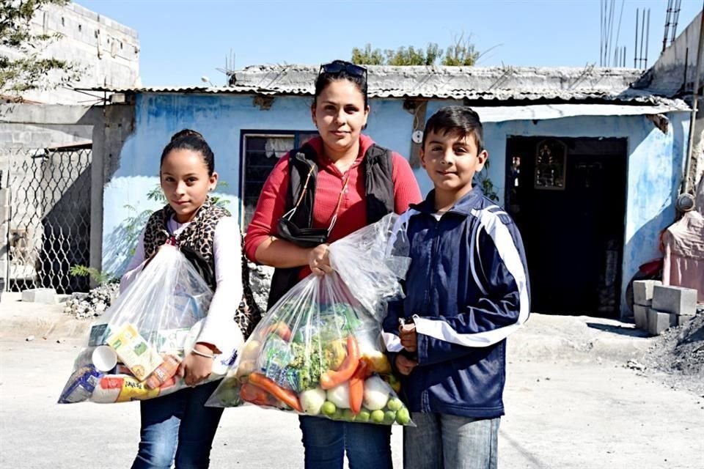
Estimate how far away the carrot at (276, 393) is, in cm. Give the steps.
Edges: (249, 376), (301, 407)
True size: about 17.7 cm
Size in pixels = sqrt((301 - 249)^2 + (407 - 376)^2) = 61 px
Focal length: about 730 px
Depth = focal length * true size / size in pixels = 730 * 17.7 / 61 = 211.8 cm
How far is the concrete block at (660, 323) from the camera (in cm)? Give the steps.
Edges: (647, 322), (676, 322)
True size: about 29.0 cm
Size in pixels = 676 - 647 = 29 px
Depth = focal length * true size / size in pixels = 730 * 29.0 / 29 = 730.0 cm
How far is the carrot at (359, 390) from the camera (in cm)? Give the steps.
Edges: (361, 359), (353, 414)
True size: about 15.7 cm
Size in pixels = sqrt((361 - 353)^2 + (414 - 359)^2) = 56 px
Depth = focal length * true size / size in pixels = 730 * 15.7 / 56 = 204.7 cm
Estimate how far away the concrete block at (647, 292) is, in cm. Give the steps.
Edges: (632, 284), (662, 284)
True size: about 31.5 cm
Size in pixels = 662 - 632 = 30 px
Depth = focal length * true size / size in pixels = 730 * 31.5 / 30 = 766.5 cm
